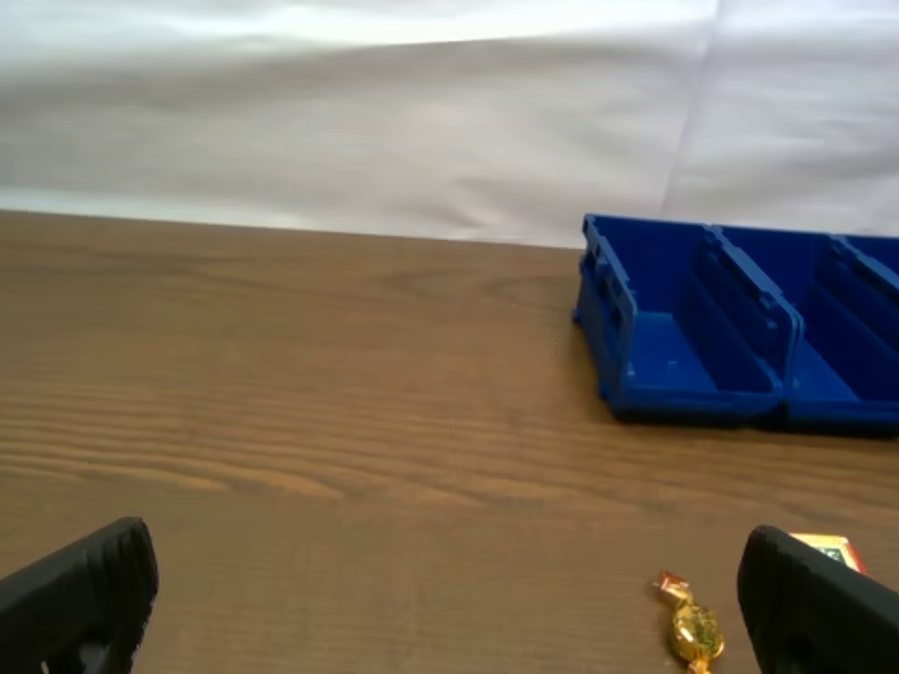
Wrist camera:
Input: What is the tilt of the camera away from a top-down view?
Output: about 57 deg
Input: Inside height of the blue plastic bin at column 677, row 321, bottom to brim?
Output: about 7.7 cm
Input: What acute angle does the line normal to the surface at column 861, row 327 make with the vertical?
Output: about 82 deg
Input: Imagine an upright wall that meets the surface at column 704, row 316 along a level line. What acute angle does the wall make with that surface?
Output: about 2 deg
